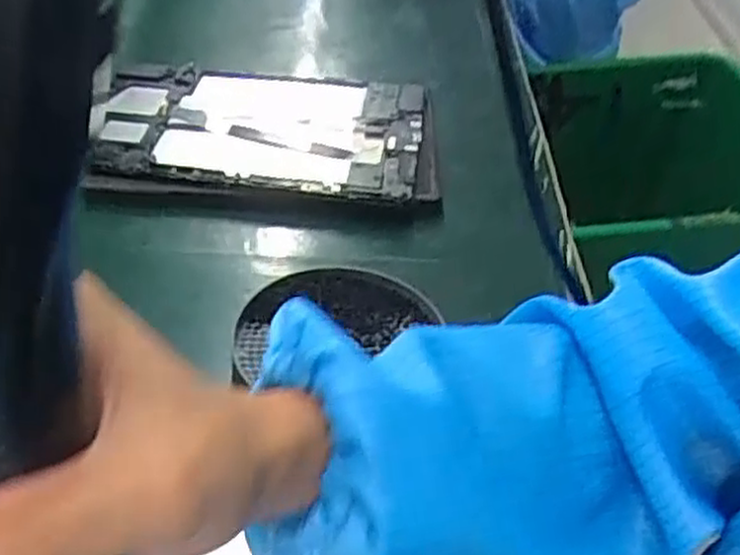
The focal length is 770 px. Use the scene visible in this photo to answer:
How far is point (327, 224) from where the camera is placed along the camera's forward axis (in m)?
0.51

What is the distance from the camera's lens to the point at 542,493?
0.28 meters

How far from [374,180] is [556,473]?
278mm

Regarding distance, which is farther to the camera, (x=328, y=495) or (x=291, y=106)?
(x=291, y=106)

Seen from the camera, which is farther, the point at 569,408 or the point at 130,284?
the point at 130,284

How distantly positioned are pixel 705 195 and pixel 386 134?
0.63 metres

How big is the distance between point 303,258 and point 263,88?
17.4cm

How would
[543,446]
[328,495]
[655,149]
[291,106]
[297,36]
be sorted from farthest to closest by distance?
[655,149]
[297,36]
[291,106]
[543,446]
[328,495]

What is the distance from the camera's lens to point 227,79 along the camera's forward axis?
598 mm

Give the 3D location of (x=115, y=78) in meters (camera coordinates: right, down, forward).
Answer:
(-0.197, -0.151, 0.597)

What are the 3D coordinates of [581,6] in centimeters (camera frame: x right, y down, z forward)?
(26.2, -34.1, 110.9)

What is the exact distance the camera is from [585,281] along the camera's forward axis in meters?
0.52

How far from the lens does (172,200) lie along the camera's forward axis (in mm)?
509

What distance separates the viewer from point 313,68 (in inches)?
25.03

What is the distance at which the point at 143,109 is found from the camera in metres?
0.58

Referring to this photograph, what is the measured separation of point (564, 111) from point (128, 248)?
62.3cm

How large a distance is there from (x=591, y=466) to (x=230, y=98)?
40.2 centimetres

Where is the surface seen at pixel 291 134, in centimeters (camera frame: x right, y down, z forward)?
(-5.7, -9.8, 56.0)

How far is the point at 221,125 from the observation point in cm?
56.4

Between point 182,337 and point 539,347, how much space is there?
0.25 m

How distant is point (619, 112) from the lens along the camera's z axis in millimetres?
975

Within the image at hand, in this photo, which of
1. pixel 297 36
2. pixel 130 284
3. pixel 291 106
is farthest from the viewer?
pixel 297 36

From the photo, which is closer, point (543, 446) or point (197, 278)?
point (543, 446)
